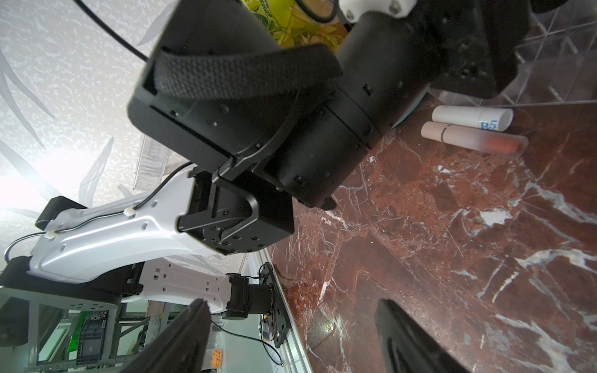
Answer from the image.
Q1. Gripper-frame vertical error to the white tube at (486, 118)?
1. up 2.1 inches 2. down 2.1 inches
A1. 1

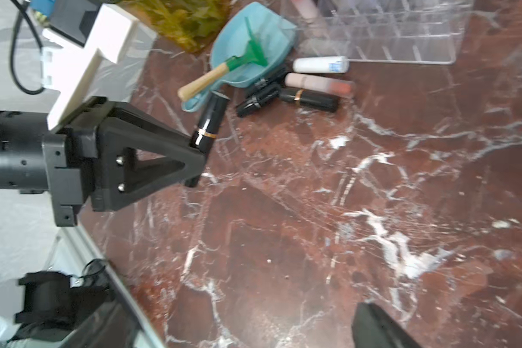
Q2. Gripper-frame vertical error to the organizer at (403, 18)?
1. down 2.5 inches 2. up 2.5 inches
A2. 2

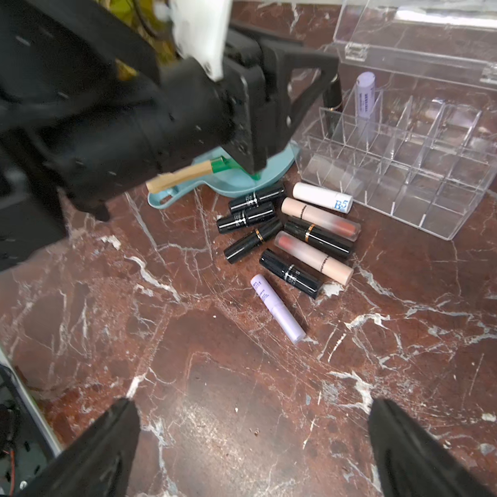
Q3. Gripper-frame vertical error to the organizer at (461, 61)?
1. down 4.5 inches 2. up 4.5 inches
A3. 2

